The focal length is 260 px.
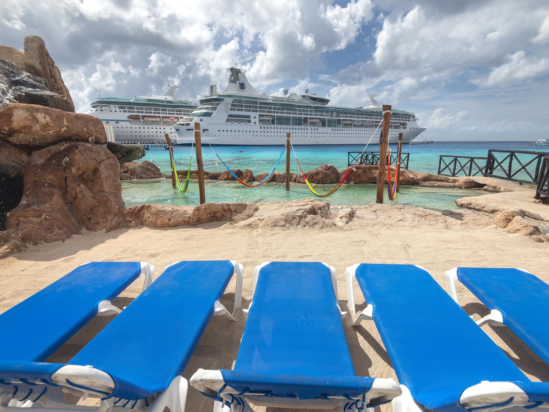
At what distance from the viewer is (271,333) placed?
1.29 meters

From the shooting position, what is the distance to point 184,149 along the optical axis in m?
29.6

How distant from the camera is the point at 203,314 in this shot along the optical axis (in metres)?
1.47

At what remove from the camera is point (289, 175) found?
28.6 feet

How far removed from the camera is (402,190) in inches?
344

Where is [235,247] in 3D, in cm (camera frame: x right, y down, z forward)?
(-45, 49, 307)

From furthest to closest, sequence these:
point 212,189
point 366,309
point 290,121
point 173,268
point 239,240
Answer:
1. point 290,121
2. point 212,189
3. point 239,240
4. point 173,268
5. point 366,309

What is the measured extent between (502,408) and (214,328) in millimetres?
1498

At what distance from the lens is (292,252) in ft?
9.52

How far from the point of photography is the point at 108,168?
3.93 metres

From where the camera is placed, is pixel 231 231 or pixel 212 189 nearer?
pixel 231 231

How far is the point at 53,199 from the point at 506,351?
4.76 metres

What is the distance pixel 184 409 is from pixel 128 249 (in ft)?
7.55

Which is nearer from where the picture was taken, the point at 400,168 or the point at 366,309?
the point at 366,309

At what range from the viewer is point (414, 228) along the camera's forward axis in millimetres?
3604

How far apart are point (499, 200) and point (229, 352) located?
22.5 feet

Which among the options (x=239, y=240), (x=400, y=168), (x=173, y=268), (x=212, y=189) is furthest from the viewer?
(x=400, y=168)

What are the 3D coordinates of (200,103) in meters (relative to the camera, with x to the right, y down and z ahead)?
(-9.13, -12.89, 32.60)

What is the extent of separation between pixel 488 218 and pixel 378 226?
182cm

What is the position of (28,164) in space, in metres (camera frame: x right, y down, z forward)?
(-3.16, -0.54, 3.46)

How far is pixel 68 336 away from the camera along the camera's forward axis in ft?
4.45

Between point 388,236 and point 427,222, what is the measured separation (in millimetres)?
1019

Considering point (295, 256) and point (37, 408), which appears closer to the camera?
point (37, 408)
